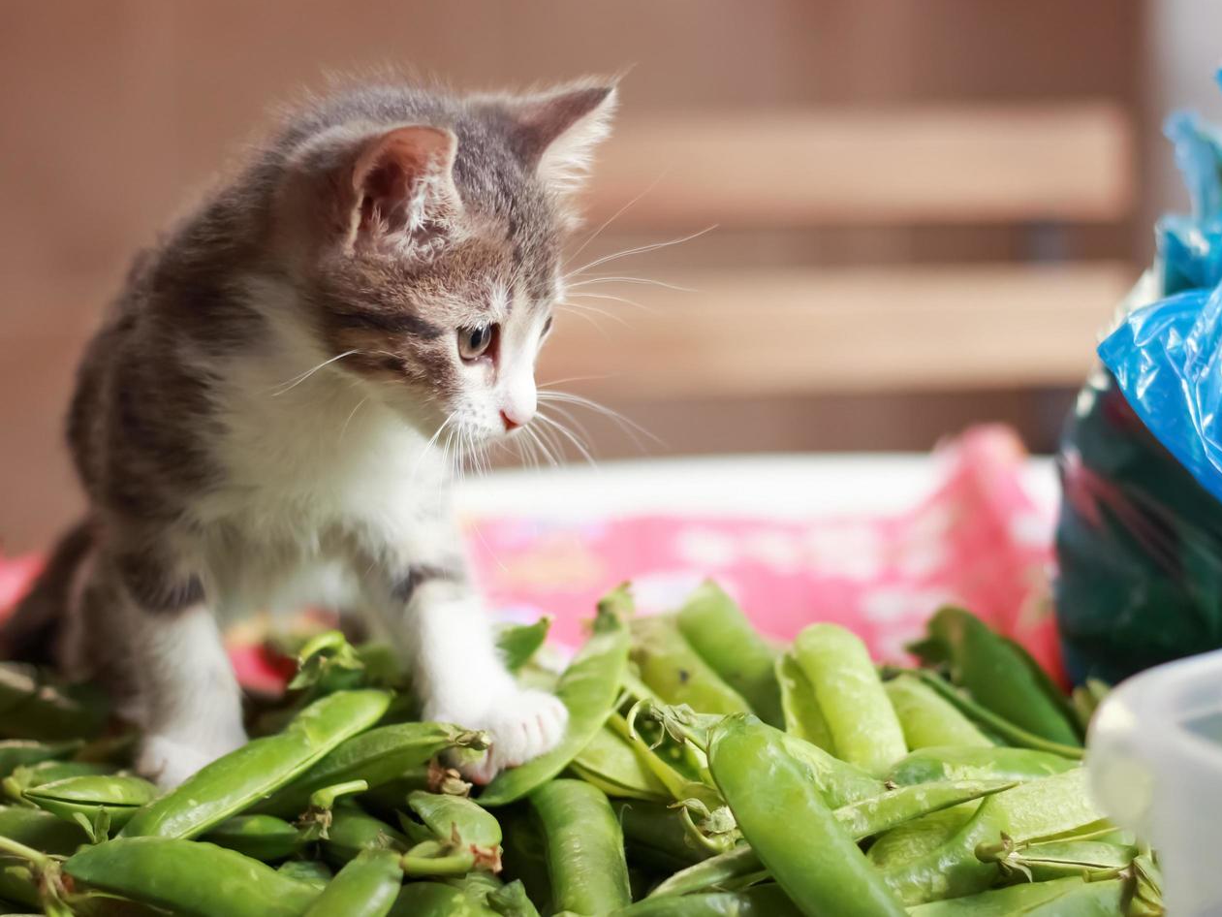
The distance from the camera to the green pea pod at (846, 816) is 381mm.
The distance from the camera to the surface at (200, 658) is 436mm.
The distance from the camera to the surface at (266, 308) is 423mm.
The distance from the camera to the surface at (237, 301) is 426mm.
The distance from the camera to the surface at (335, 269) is 403mm.
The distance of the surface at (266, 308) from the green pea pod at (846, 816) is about 170mm.
